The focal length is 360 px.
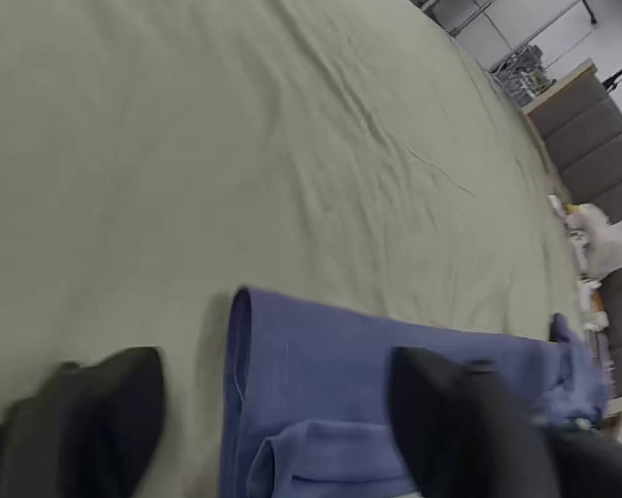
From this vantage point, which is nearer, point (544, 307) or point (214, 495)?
point (214, 495)

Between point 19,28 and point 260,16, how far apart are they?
9.76 inches

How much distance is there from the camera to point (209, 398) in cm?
16.0

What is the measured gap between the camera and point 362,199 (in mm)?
294

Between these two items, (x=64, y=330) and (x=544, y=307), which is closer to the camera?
(x=64, y=330)

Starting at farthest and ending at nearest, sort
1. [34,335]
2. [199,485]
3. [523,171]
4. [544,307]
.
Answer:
[523,171], [544,307], [199,485], [34,335]

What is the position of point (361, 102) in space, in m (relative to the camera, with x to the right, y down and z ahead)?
(0.059, -0.159, 0.369)

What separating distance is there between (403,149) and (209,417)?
1.096 feet

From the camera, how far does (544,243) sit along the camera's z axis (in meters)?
0.65

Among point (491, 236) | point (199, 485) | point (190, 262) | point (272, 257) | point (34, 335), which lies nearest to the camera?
point (34, 335)

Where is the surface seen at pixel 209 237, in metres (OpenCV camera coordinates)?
(-0.056, -0.006, 0.192)

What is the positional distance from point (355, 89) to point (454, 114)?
11.81 inches

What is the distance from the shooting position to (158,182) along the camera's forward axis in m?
0.18

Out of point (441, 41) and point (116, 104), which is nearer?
point (116, 104)

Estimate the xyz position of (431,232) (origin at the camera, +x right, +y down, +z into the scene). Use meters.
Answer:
(0.122, -0.014, 0.349)

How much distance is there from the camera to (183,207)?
0.19 metres

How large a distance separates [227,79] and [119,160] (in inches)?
4.84

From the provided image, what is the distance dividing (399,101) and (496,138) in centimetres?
41.5

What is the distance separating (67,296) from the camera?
0.437 ft

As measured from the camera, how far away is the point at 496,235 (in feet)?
1.55

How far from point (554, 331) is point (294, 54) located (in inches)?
22.06

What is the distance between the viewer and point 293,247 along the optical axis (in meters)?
0.23

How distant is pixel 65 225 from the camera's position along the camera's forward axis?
14.2 cm
